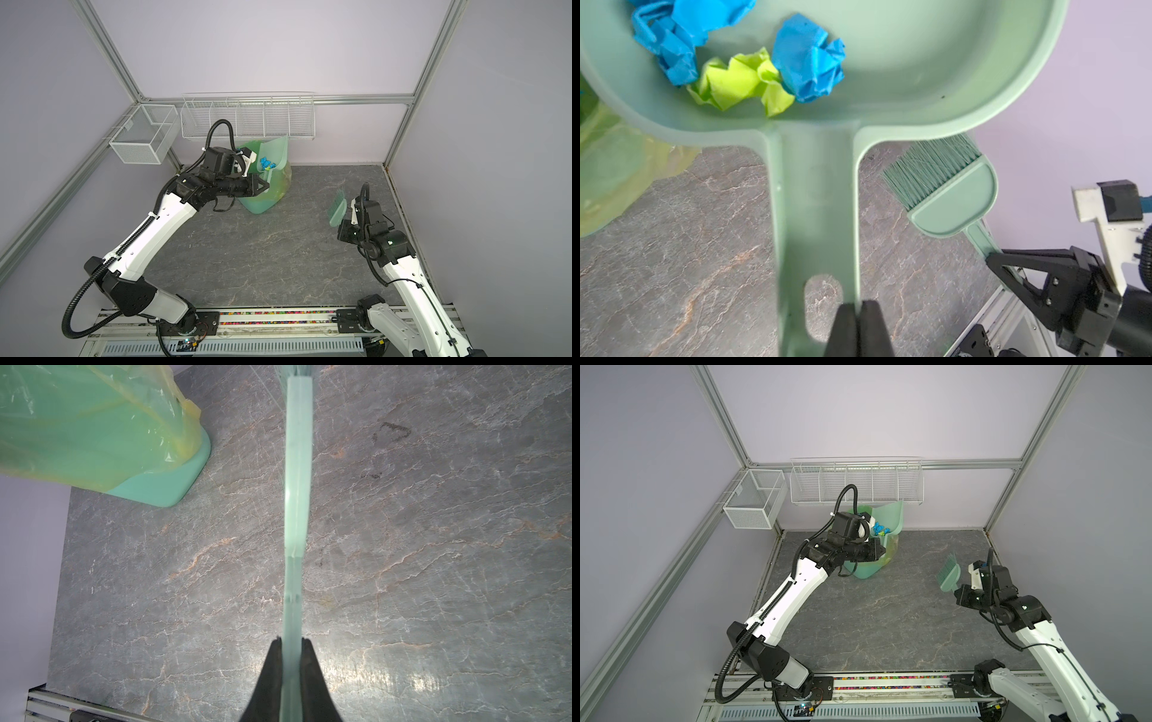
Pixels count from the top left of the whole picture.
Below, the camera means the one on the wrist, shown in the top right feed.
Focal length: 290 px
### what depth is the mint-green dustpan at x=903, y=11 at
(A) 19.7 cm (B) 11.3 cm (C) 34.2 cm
B

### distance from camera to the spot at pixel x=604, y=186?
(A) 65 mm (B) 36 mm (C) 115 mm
C

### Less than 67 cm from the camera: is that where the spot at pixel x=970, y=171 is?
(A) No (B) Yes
B

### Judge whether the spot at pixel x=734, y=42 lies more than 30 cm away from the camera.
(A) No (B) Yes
A

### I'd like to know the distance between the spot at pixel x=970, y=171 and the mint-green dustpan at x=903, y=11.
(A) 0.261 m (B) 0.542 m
A

